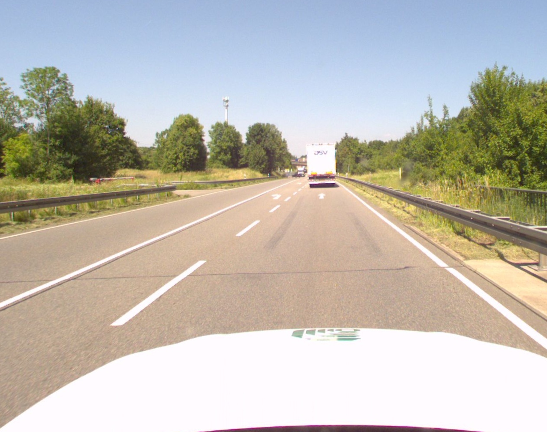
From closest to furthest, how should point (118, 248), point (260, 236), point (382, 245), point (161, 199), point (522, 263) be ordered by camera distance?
point (522, 263) < point (382, 245) < point (118, 248) < point (260, 236) < point (161, 199)

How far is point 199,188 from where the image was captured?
3832 cm

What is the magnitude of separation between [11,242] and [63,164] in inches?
1410

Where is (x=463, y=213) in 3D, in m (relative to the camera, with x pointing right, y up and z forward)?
(3.73, 0.04, 7.90)

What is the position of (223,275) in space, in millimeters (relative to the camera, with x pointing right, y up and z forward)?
(-683, -846, 6438)

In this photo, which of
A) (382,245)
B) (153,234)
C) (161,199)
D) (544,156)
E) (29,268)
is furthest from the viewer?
(161,199)

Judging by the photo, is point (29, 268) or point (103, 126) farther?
point (103, 126)

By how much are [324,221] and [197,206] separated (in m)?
9.03

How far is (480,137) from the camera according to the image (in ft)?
53.9

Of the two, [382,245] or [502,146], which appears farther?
[502,146]

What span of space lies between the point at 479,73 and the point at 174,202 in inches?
636

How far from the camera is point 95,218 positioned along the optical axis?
608 inches

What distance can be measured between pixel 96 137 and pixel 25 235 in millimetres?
39615

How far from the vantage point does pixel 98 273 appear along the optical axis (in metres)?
6.95

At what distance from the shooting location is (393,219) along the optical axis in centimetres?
1253

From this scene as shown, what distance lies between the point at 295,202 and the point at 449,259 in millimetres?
14358

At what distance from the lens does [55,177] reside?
138 ft

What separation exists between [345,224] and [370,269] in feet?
17.6

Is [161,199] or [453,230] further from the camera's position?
[161,199]

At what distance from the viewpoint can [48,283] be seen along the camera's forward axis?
254 inches

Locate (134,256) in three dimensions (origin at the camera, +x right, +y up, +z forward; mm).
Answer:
(-2497, -694, 8241)

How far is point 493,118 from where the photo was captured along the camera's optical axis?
15818 millimetres

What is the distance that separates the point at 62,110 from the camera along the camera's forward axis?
40.8 metres
